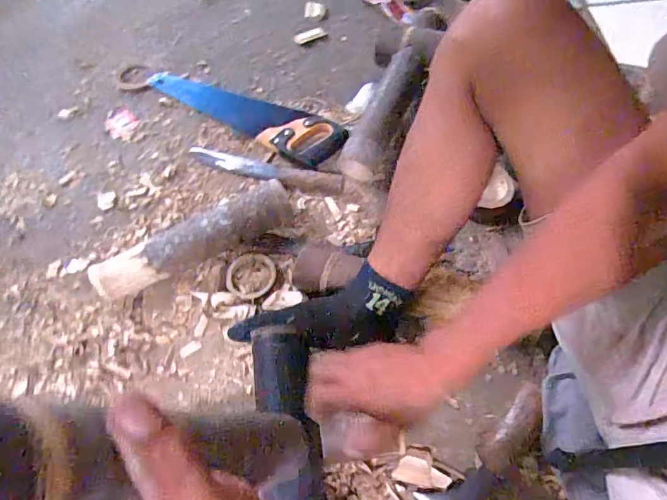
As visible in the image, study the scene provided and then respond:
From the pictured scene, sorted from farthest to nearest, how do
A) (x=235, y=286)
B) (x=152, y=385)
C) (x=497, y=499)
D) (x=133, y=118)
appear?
(x=133, y=118), (x=235, y=286), (x=152, y=385), (x=497, y=499)

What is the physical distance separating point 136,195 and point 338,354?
49.1 centimetres

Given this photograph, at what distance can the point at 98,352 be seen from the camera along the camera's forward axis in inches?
26.08

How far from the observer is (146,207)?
79.1cm

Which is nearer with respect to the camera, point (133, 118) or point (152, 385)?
point (152, 385)

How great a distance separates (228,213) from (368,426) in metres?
0.38

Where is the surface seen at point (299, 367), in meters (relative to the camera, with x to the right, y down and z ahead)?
(-0.043, 0.149, 0.561)

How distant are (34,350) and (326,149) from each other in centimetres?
57.0

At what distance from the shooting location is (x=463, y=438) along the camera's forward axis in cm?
56.1

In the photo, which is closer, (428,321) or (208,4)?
(428,321)

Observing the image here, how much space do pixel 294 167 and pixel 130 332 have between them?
388 millimetres

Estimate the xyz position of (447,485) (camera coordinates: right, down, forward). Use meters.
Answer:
(0.141, 0.290, 0.547)

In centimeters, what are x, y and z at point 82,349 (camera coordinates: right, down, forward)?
(-37.6, 14.9, 66.3)

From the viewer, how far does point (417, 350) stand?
1.880 feet

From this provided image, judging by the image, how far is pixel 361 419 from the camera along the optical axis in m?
0.57

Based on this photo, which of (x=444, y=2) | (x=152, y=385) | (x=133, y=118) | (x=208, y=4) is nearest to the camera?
(x=152, y=385)

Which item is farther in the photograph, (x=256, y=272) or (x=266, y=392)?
(x=256, y=272)

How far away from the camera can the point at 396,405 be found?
57.3 cm

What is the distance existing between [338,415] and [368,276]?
0.595 ft

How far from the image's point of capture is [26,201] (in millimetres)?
806

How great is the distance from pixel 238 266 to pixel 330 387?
0.825ft

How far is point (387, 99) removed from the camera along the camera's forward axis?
2.582ft

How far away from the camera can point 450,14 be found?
2.609 feet
